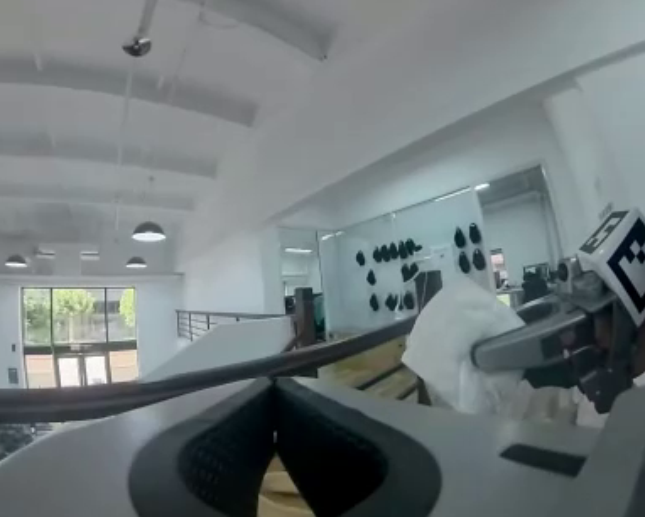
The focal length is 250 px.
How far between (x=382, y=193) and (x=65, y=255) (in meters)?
6.513

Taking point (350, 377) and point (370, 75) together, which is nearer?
point (370, 75)

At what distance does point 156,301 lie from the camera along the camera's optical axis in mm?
5363

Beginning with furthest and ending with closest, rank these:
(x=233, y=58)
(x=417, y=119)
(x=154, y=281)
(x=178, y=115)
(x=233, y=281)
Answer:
(x=154, y=281) > (x=233, y=281) > (x=178, y=115) > (x=233, y=58) > (x=417, y=119)

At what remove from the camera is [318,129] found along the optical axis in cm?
233.8

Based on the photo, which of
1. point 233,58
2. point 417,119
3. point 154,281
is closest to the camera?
point 417,119

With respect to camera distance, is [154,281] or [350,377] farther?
[154,281]

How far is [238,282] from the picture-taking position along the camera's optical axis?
3.984m

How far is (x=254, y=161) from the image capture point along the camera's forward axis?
126.68 inches

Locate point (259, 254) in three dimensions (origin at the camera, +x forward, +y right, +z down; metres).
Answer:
(3.570, -0.902, -0.060)

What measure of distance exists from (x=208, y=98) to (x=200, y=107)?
0.170 m

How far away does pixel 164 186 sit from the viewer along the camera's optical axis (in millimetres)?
4227

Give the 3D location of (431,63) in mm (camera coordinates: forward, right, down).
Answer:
(1514, 818, -1338)

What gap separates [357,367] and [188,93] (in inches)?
174.63

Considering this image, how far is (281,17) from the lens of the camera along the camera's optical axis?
1807 millimetres

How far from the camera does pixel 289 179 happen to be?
2640mm

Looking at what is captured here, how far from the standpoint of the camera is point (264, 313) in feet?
11.298

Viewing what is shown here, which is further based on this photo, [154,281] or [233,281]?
[154,281]

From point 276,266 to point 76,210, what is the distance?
15.079ft

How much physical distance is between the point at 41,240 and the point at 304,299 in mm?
6095

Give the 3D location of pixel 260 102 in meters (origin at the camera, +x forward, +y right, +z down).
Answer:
(3.002, -0.750, -2.096)

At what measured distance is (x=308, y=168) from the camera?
2441mm

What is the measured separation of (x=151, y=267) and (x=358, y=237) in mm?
4979
